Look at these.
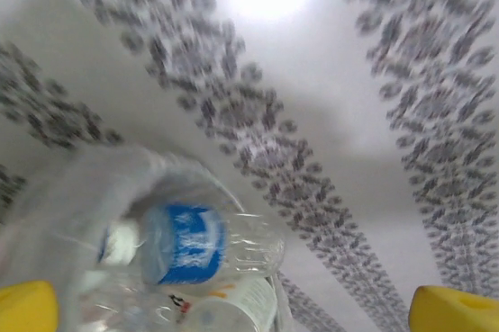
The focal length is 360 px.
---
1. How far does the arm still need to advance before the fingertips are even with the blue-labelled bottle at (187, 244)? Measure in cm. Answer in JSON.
{"answer_cm": 14.0}
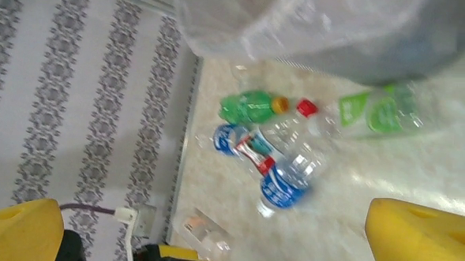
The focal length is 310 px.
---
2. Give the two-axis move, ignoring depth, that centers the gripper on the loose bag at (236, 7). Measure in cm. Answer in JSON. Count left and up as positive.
{"left_cm": -3.2, "up_cm": 0.2}
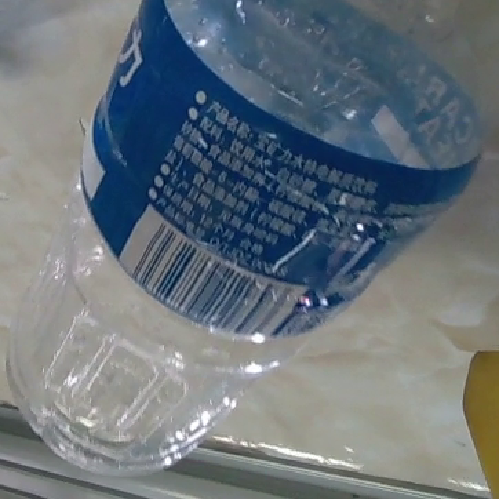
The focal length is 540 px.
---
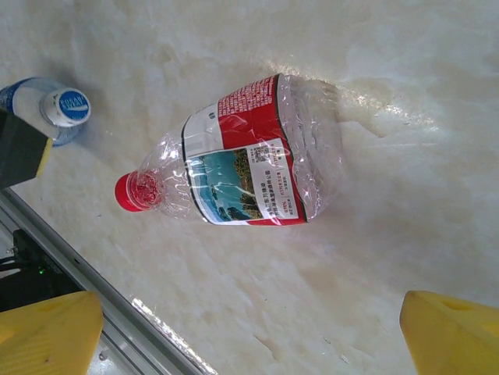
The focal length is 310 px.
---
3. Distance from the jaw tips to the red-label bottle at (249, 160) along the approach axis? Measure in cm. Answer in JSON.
{"answer_cm": 9.8}
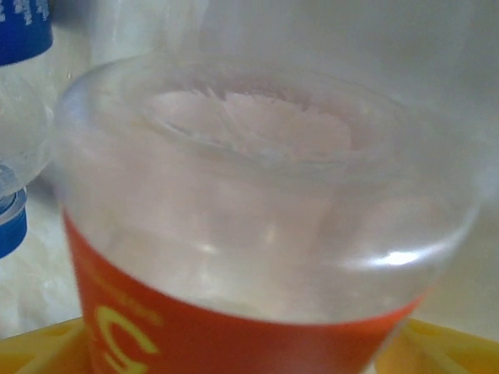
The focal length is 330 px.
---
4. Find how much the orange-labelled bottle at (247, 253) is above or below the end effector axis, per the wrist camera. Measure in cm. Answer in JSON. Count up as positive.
{"up_cm": 2.1}
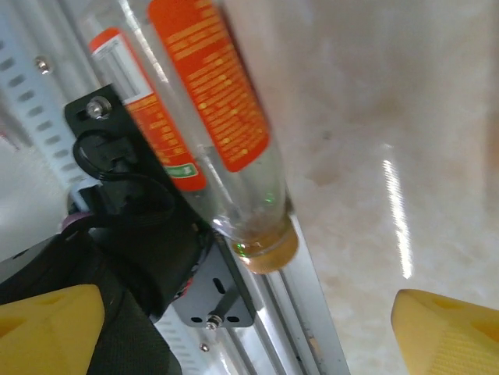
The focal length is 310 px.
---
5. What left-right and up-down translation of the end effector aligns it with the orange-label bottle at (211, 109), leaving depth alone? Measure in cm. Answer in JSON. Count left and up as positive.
{"left_cm": 1.6, "up_cm": 4.4}
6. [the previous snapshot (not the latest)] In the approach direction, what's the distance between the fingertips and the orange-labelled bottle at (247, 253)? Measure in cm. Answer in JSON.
{"answer_cm": 0.8}
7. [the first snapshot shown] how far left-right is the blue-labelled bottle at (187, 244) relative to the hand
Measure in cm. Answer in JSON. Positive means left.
{"left_cm": 3.3}
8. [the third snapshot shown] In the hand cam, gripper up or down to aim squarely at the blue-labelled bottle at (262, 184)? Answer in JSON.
{"answer": "up"}
